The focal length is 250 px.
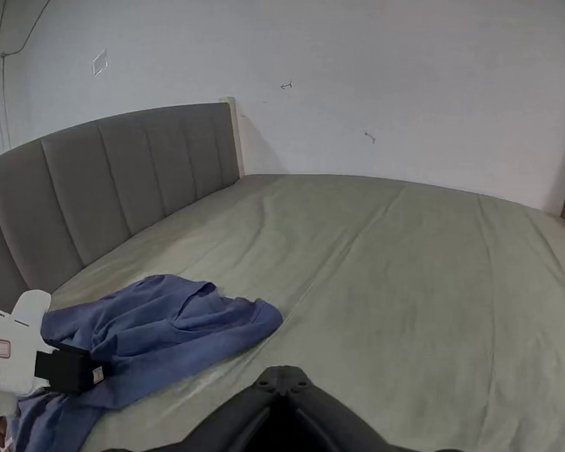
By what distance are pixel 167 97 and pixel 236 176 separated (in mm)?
650

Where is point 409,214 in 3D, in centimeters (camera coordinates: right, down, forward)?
(32.3, -4.0, 57.4)

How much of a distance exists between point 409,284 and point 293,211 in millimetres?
366

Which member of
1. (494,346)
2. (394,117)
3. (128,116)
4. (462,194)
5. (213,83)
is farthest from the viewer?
(213,83)

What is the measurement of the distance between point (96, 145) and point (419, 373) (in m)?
0.78

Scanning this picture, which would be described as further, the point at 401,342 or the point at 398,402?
the point at 401,342

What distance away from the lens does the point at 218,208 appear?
2.409 feet

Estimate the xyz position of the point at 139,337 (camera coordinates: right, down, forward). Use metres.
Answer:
(-0.180, 0.132, 0.248)

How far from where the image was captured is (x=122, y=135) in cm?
56.7

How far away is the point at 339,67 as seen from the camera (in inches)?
32.41

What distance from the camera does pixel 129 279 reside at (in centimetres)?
41.7

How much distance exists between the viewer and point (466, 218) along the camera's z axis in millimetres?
540

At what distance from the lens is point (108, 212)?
55.4 cm

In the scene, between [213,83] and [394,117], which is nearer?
[394,117]

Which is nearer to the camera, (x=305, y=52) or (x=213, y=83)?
(x=305, y=52)

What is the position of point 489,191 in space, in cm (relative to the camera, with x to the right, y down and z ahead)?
(82.1, -17.8, 75.6)

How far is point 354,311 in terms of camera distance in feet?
0.96

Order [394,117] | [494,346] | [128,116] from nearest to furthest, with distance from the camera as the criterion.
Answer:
[494,346] → [128,116] → [394,117]

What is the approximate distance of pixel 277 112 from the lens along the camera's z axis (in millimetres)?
1000

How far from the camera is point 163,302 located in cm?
31.3

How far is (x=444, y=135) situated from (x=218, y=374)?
1.01 m

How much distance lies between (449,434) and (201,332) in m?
0.29

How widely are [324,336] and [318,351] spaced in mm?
24
